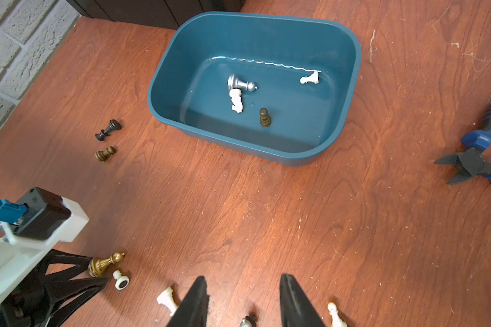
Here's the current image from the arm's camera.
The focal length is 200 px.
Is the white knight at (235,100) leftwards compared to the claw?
yes
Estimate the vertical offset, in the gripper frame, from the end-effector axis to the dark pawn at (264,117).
up by 2.9cm
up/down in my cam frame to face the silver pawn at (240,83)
up
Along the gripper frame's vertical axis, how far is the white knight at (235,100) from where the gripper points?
up by 4.3cm
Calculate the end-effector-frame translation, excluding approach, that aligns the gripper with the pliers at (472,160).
right by 22.7cm, up by 0.6cm
